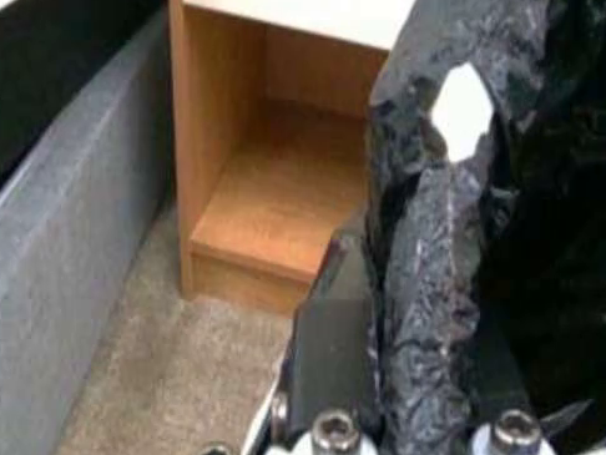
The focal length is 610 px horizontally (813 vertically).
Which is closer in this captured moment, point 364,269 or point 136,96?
point 364,269

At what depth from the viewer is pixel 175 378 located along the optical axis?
66.8cm

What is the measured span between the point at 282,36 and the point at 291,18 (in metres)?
0.35

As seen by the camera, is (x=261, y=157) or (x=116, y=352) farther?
(x=261, y=157)

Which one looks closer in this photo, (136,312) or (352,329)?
(352,329)

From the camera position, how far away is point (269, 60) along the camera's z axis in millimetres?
935

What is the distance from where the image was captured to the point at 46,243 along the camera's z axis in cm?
53.5

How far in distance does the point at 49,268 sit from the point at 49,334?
46 mm

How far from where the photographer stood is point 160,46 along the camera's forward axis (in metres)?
0.77

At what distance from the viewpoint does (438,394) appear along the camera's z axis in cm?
9.4

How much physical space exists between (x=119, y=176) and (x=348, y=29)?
287 mm

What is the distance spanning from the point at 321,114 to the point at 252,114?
0.355 feet

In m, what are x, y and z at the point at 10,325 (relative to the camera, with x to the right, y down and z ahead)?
(-0.231, 0.059, 0.489)

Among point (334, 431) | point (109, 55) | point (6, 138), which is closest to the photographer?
point (334, 431)

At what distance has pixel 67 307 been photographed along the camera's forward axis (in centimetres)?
58.4

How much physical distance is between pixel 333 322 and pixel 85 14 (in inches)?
22.84

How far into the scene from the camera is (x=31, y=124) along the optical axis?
562 mm

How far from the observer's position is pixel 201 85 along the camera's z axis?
668mm

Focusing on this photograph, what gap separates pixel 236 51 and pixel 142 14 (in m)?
0.12

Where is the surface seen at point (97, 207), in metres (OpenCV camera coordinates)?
(-0.207, -0.014, 0.632)

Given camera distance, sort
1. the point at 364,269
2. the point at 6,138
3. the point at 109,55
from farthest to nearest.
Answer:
1. the point at 109,55
2. the point at 6,138
3. the point at 364,269

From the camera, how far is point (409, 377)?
96 mm

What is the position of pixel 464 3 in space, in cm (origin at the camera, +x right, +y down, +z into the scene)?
(3.2, -3.3, 12.1)
